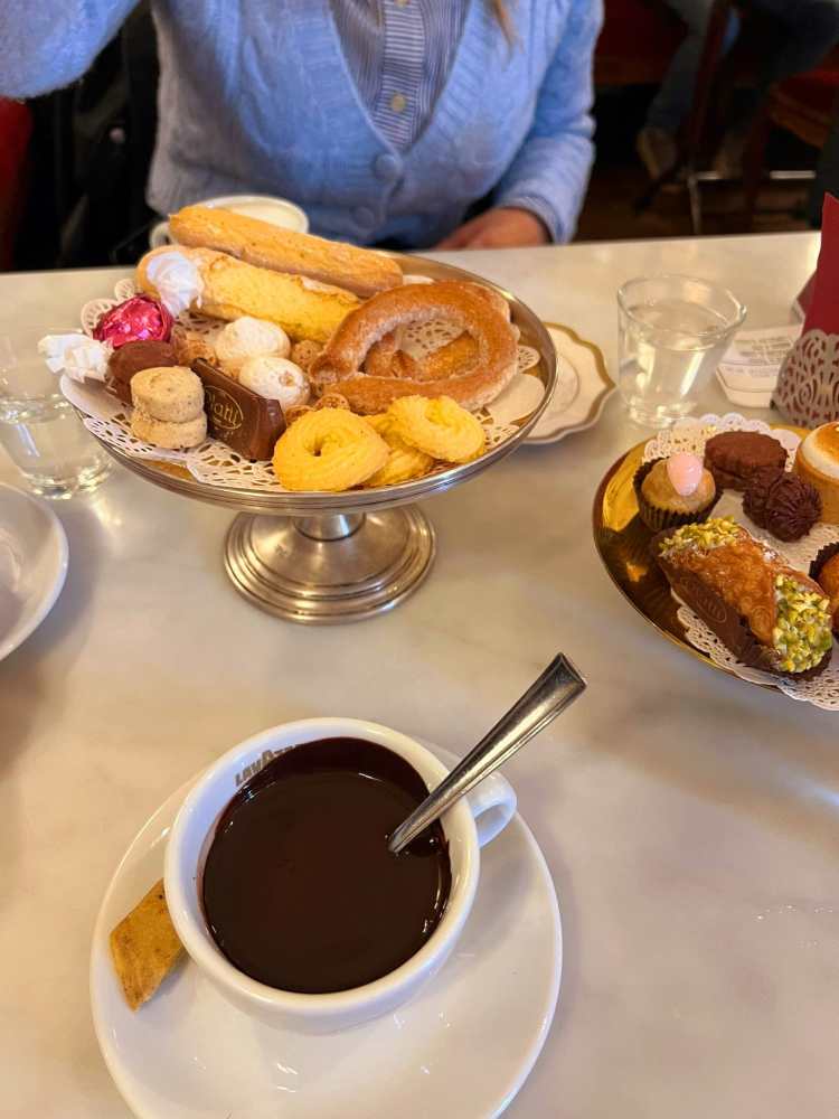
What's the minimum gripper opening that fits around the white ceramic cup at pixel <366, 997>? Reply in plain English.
To fit around the white ceramic cup at pixel <366, 997>, the fingers should spread 100 millimetres.

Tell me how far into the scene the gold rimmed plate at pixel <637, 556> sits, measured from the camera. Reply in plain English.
Seen from the camera, the gold rimmed plate at pixel <637, 556> lies at a depth of 543 millimetres.

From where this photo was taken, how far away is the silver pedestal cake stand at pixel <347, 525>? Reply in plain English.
Looking through the camera, the silver pedestal cake stand at pixel <347, 525> is about 562 millimetres away.

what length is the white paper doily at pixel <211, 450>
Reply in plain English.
The estimate for the length of the white paper doily at pixel <211, 450> is 196 millimetres.

